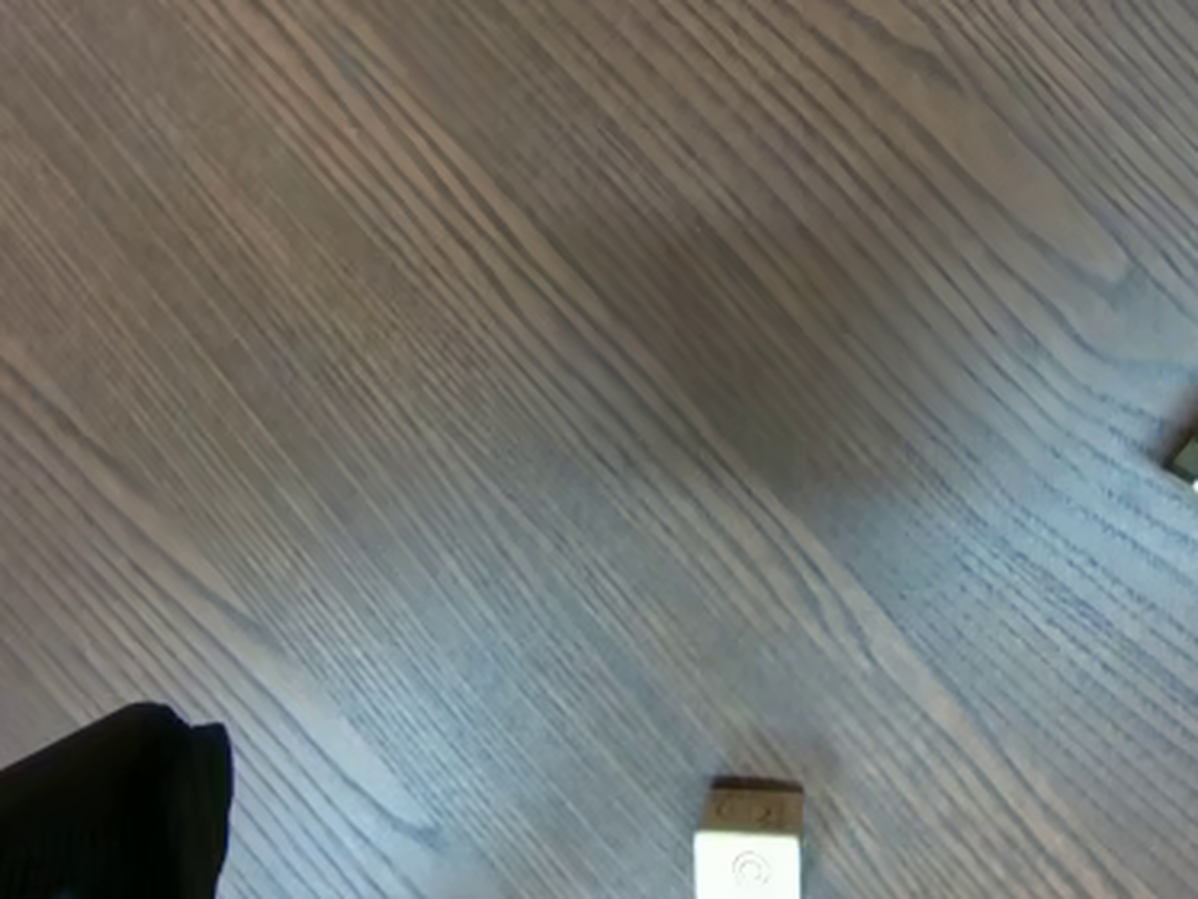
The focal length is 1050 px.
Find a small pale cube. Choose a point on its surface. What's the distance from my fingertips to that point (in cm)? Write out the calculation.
Where the fingertips would meet: at (692, 771), depth ~ 9.5 cm
Small pale cube: at (746, 842), depth ~ 30.3 cm
Ahead = object depth - fingertip depth = 30.3 - 9.5 = 20.8 cm
Right of the fingertips ~ 1.4 cm
Down from the fingertips ~ 9.4 cm
Total distance = sqrt(ahead**2 + right**2 + down**2) = sqrt(20.8**2 + 1.4**2 + 9.4**2) = 22.9 cm
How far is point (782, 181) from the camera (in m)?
0.315
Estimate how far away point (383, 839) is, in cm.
35.4
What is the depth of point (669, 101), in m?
0.318
